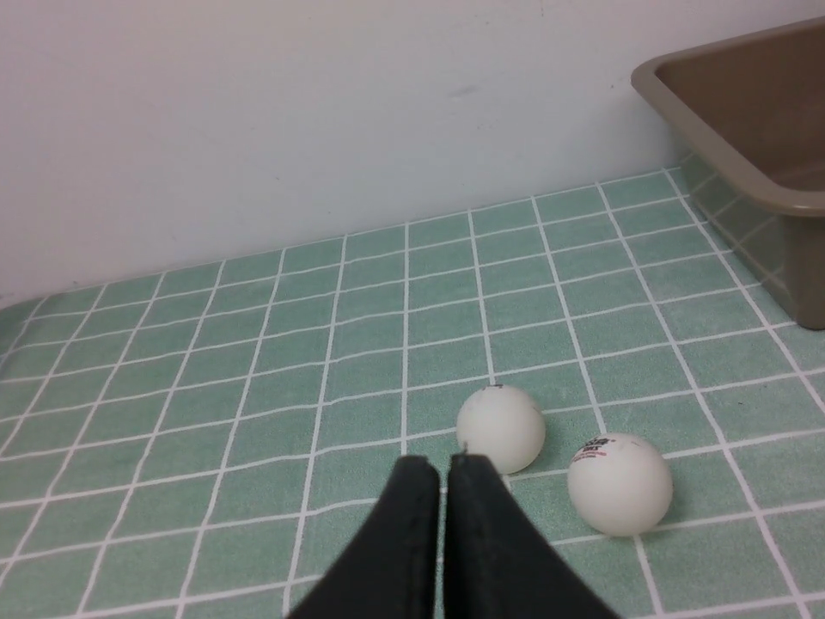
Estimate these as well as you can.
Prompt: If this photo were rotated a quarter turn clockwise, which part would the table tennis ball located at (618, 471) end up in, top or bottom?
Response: bottom

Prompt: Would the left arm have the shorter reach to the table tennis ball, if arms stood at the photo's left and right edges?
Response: no

